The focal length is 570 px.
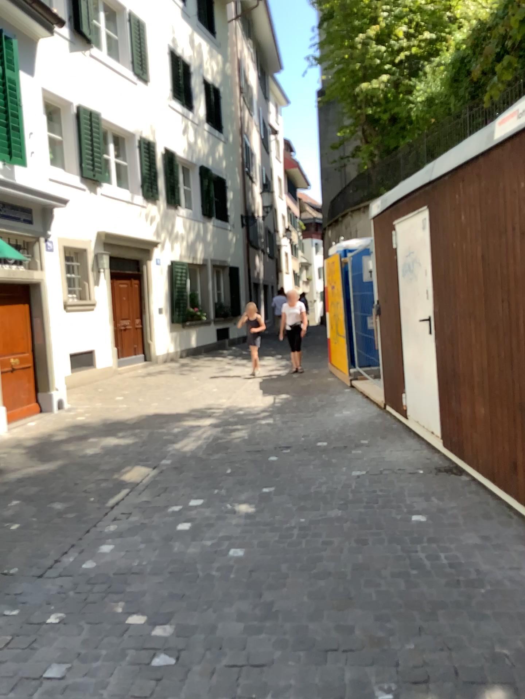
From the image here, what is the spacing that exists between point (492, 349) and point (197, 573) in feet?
7.49

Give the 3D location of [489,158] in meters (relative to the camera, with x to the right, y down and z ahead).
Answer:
(1.39, -1.17, 3.53)

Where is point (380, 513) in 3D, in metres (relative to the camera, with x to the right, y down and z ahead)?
(0.79, 1.12, 3.87)

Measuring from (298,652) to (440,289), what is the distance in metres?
3.07

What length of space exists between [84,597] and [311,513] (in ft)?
5.20

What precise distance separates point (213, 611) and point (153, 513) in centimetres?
152

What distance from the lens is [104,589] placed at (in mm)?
3152

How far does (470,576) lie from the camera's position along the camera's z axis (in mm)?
2961

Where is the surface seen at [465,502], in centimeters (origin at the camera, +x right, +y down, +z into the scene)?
(138, 106, 393)

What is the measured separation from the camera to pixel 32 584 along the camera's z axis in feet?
10.8

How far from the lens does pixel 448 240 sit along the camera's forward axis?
4344mm

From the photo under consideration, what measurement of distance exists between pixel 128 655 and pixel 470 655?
146 centimetres

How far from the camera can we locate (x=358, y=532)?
3.59 metres

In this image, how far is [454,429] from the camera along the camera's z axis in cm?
455

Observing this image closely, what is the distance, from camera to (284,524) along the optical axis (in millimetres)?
3816

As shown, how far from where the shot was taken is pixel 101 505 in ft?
14.7

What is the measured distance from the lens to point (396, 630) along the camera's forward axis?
100 inches
